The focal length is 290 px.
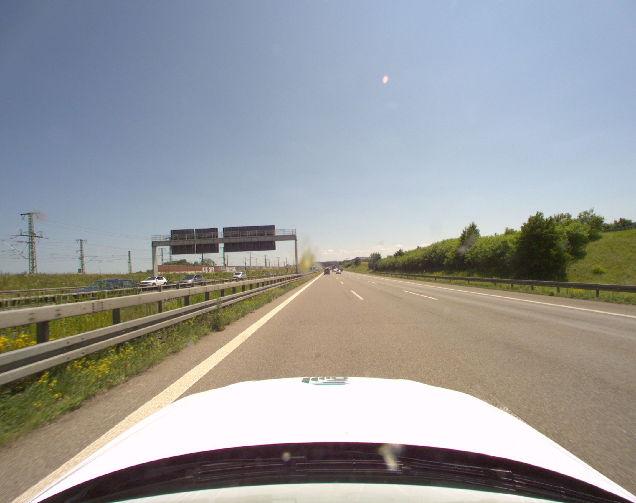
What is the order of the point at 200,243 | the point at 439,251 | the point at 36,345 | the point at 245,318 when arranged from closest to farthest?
1. the point at 36,345
2. the point at 245,318
3. the point at 200,243
4. the point at 439,251

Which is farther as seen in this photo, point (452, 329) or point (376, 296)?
point (376, 296)

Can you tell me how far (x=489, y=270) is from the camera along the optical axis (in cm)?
3988

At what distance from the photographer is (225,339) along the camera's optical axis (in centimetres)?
647

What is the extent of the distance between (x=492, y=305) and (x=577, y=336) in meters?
5.73

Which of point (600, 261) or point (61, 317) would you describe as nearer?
point (61, 317)

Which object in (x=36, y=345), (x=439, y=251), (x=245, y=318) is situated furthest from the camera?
(x=439, y=251)

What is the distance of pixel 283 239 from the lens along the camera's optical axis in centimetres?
4825

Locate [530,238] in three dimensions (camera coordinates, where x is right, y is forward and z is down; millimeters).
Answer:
(22613, 30328, -1253)

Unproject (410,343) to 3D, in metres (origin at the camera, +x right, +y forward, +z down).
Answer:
(1.93, 5.81, 1.90)

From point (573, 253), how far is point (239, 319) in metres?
39.1

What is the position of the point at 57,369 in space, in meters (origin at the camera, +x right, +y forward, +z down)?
(-3.36, 3.64, 1.50)

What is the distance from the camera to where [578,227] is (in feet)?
106

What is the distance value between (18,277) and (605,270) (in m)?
60.8

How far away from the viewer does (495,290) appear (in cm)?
1978

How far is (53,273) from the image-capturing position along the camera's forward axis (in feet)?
123

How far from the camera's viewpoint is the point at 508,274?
34.7 metres

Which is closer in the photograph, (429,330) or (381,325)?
(429,330)

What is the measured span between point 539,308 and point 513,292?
26.4 ft

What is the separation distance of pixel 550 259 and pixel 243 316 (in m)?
34.6

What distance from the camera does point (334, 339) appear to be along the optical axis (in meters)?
6.25

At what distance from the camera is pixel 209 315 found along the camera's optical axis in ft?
26.7

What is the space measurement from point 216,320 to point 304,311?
149 inches
